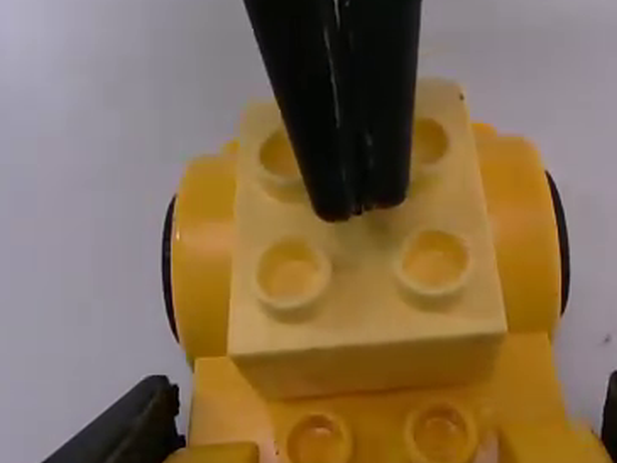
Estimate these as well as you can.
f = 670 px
Operator: is the yellow car at (535,392) more distant from the lens than the surface at (109,396)
Robot: No
Operator: is the surface at (616,326) more distant from the lens than the surface at (264,223)
Robot: Yes
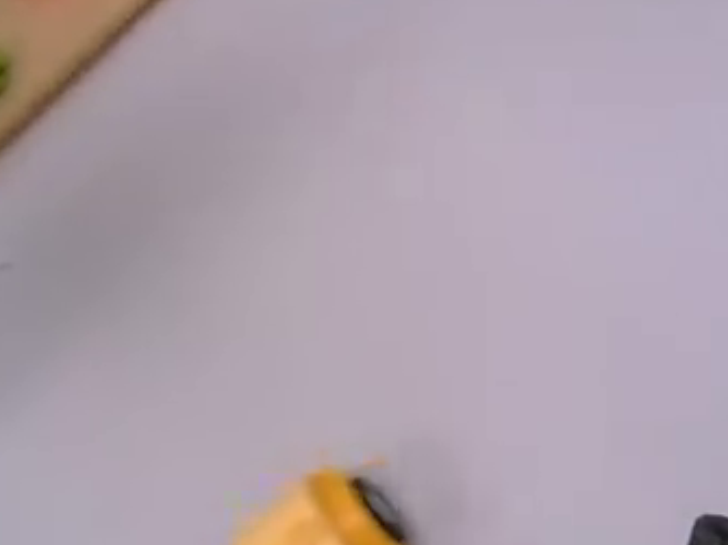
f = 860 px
Operator: is the surface at (492,446) more distant from the lens than the surface at (331,226)
Robot: No
